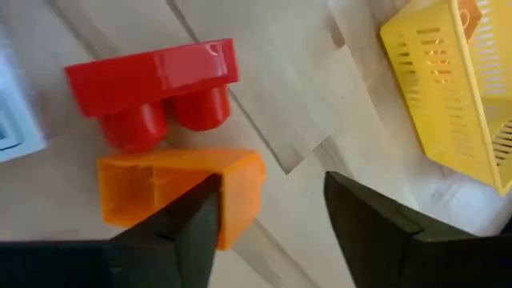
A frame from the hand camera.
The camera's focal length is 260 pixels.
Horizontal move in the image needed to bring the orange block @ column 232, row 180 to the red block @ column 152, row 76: left.
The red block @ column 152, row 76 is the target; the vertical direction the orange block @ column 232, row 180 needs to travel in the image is up.
